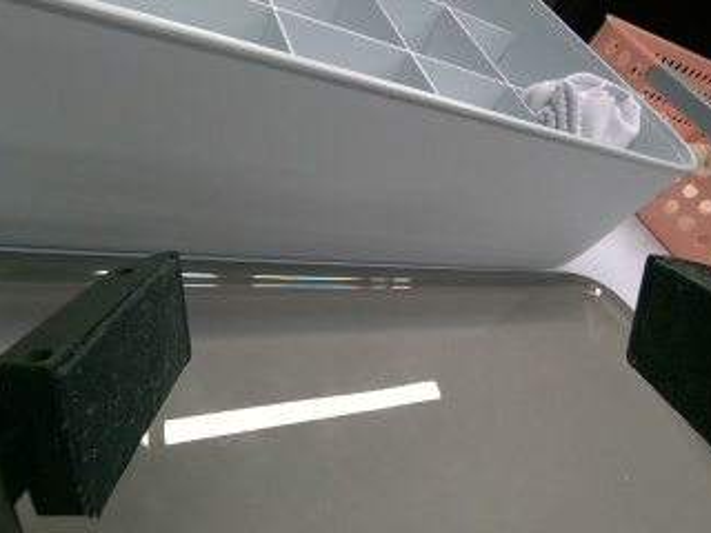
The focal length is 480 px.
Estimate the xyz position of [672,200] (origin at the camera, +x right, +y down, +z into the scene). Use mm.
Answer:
(221, -46, 333)

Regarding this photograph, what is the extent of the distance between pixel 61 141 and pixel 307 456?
3.93 inches

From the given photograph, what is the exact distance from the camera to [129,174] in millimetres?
123

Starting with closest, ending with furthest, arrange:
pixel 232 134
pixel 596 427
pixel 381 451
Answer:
pixel 232 134 < pixel 381 451 < pixel 596 427

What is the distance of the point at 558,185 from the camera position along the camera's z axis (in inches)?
7.10

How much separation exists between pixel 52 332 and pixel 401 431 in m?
0.110

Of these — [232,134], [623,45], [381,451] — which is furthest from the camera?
[623,45]

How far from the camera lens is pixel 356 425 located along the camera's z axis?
0.475 ft

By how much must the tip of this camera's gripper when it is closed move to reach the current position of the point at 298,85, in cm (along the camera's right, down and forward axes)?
(-2.4, -4.5, 0.3)

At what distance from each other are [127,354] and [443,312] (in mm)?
139

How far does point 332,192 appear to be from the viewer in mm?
149

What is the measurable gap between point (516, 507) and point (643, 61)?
0.327 metres

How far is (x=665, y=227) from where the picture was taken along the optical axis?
33.7cm

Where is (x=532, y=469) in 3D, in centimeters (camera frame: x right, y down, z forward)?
(6.0, 6.9, 16.2)

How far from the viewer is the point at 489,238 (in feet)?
0.655

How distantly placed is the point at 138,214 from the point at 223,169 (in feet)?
0.092

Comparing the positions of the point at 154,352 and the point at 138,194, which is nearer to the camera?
the point at 154,352

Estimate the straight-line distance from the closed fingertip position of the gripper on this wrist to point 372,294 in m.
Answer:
0.070

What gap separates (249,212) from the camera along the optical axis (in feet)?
0.480

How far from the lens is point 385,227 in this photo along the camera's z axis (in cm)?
17.3

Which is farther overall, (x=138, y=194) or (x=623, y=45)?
(x=623, y=45)

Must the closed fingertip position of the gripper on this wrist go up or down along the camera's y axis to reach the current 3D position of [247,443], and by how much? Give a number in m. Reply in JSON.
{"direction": "down", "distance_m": 0.045}

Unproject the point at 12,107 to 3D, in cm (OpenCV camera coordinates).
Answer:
(-7.2, -3.3, 10.1)

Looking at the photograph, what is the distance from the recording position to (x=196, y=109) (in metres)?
0.113

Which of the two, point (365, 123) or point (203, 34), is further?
point (365, 123)

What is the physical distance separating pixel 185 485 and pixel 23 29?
10.1cm

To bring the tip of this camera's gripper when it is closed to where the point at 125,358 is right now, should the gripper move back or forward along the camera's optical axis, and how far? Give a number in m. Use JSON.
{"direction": "back", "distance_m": 0.039}
